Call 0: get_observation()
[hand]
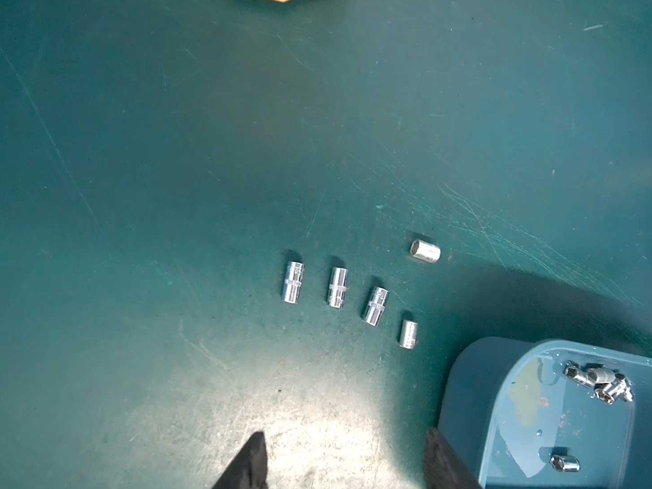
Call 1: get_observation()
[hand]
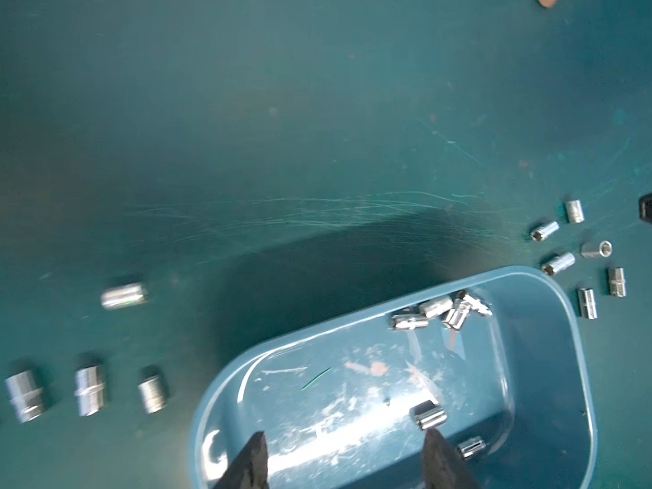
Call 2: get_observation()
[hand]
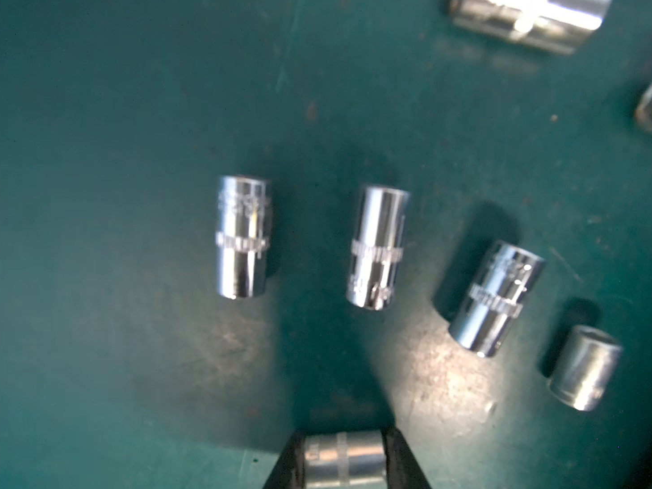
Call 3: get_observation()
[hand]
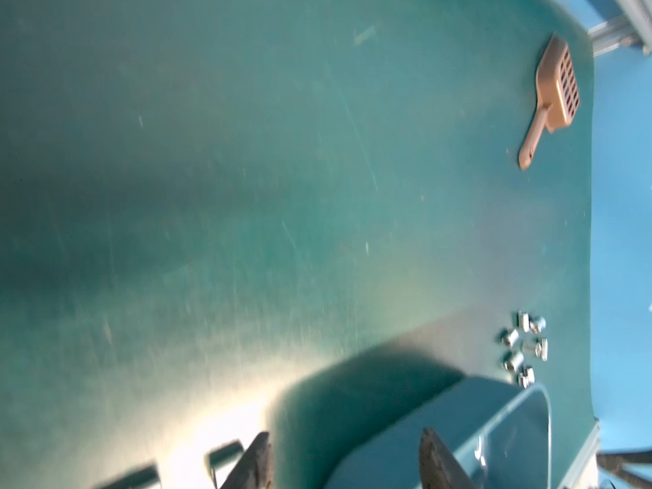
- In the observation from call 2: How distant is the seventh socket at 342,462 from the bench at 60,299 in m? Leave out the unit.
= 0.089
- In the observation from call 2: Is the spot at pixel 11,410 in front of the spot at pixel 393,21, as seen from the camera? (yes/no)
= no
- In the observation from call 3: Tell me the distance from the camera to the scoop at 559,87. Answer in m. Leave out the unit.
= 0.354
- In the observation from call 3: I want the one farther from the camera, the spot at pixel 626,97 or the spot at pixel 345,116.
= spot at pixel 626,97
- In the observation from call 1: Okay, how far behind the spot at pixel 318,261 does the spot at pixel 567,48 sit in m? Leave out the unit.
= 0.048
